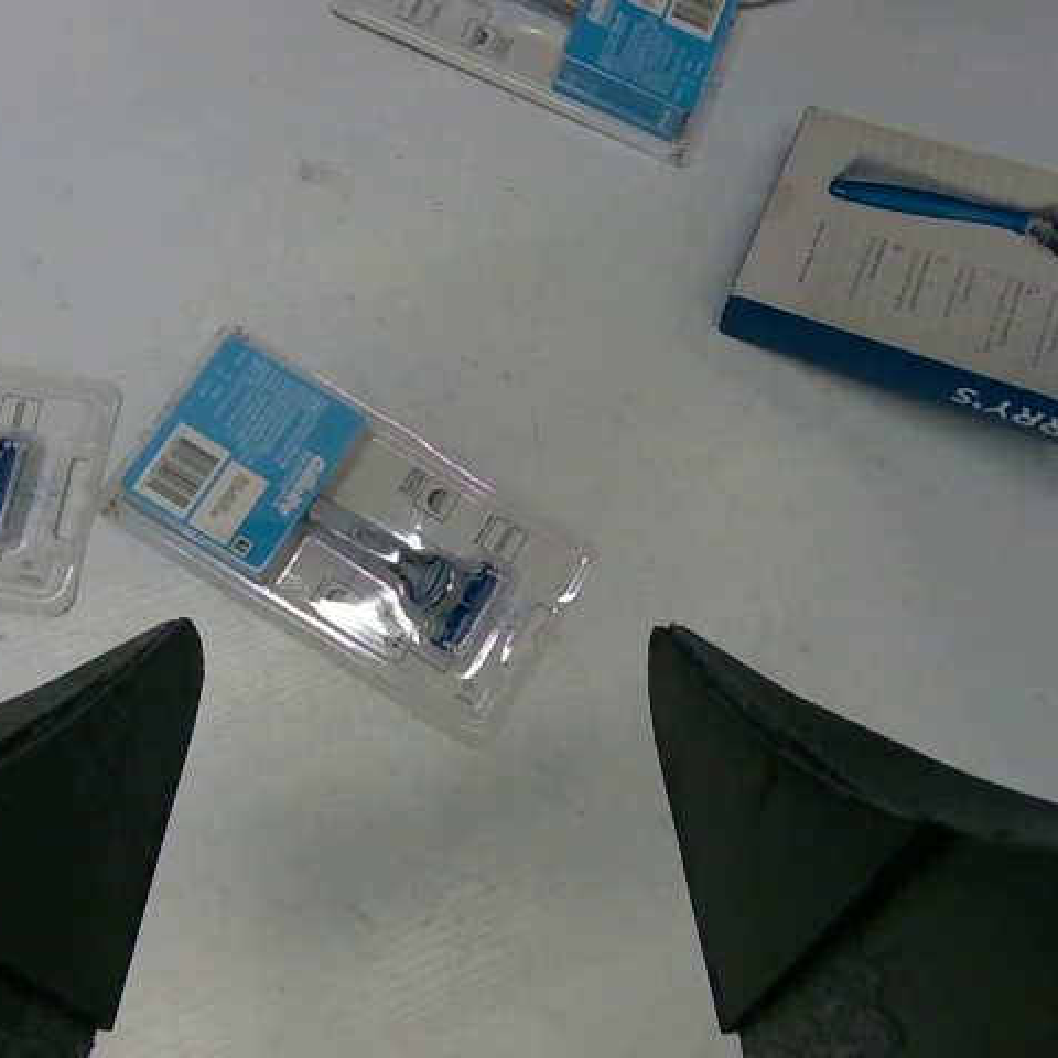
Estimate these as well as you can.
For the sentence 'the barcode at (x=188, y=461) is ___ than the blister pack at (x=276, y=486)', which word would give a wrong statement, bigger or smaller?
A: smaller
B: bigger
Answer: B: bigger
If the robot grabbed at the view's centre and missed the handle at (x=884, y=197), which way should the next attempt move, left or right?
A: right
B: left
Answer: A: right
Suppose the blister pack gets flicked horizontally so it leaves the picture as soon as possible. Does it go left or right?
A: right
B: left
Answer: B: left
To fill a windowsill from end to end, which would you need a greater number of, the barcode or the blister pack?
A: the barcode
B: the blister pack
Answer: A: the barcode
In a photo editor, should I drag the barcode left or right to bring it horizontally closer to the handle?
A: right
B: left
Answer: A: right
